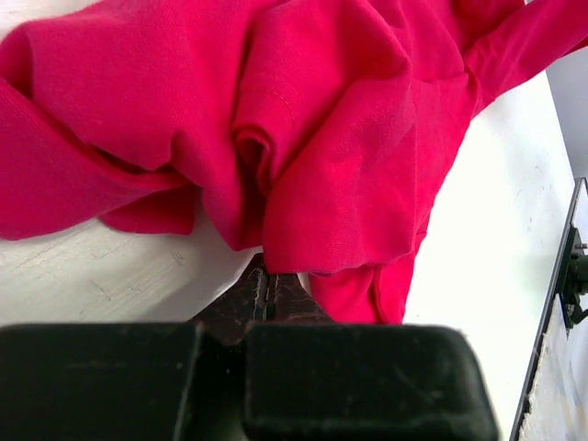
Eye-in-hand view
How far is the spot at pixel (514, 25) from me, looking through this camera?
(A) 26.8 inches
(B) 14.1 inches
B
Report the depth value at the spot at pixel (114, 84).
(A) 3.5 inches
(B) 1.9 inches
A
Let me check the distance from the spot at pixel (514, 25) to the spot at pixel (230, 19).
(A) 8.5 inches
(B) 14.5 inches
B
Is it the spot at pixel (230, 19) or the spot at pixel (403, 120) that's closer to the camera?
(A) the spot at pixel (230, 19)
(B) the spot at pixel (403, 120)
A
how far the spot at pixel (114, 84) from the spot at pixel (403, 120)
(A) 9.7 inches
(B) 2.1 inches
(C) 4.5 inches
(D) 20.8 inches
C
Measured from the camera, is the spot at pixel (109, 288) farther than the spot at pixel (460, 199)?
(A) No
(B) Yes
A
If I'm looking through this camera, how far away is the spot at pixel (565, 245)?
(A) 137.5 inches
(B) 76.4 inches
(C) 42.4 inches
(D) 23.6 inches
D
